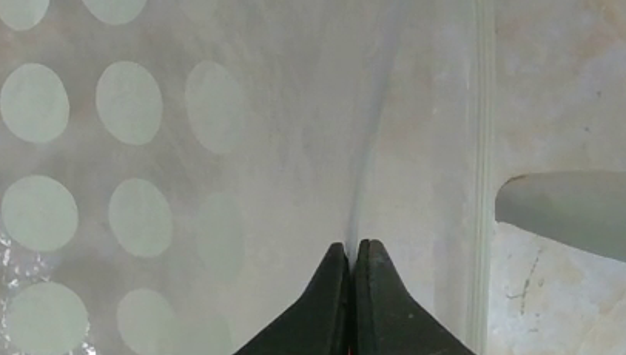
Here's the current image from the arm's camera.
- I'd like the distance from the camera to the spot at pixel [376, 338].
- 3.6 inches
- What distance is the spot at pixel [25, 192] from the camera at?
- 11.6 inches
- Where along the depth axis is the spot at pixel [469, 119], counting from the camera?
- 12.3 inches
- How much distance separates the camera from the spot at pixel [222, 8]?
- 12.1 inches
